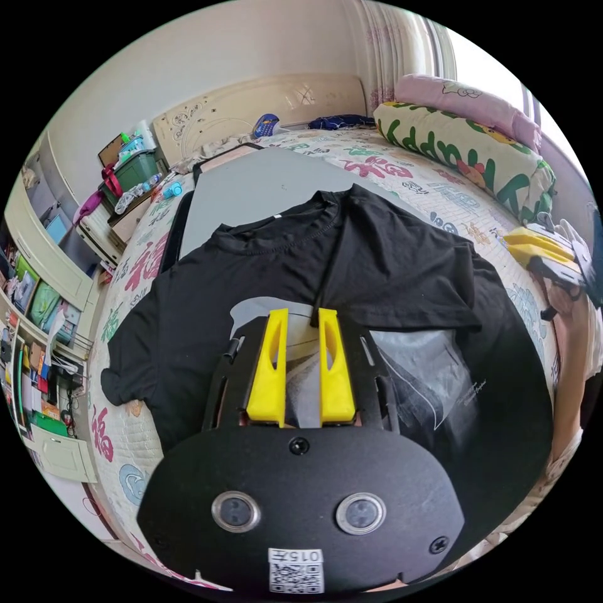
> Which lies at a shorter distance from the camera: point [230, 222] or point [200, 321]?
[a] point [230, 222]
[b] point [200, 321]
[b]
> Can you tell how far point [456, 323] is from the camera?
[a] 436 mm
[b] 954 mm
[c] 199 mm
[c]
> Of point [215, 210] and point [169, 309], which one is farther from the camera?
[a] point [215, 210]
[b] point [169, 309]
[a]
> whats closer to the camera point [315, 411] or point [195, 374]
[a] point [315, 411]
[b] point [195, 374]
[a]
> Find the real distance, not the image one, between point [200, 321] and point [230, 222].
[a] 618 mm
[b] 144 mm
[c] 70 mm
[d] 299 mm
[d]
